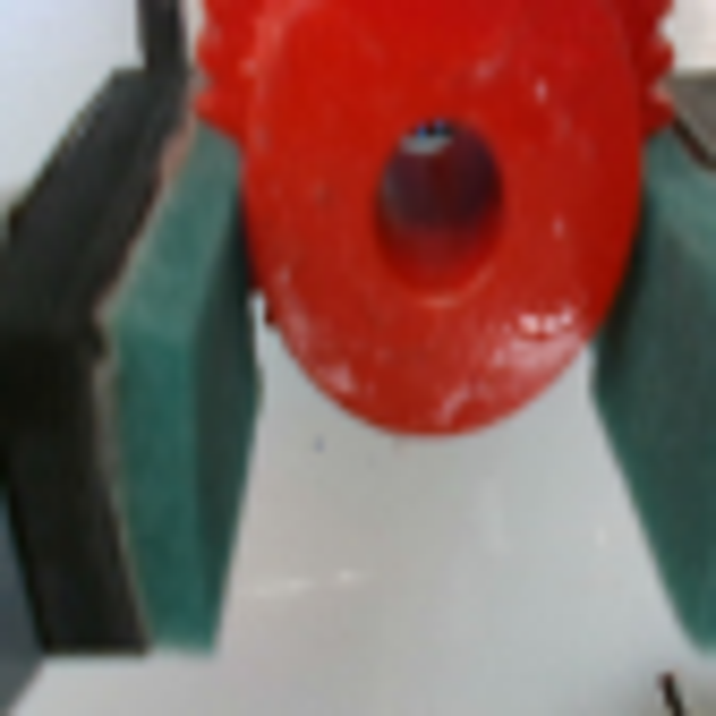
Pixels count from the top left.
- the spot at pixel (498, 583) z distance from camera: 0.342m
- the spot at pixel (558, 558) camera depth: 0.341m
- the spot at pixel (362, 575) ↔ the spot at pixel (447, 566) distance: 0.046m
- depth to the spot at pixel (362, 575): 0.340m
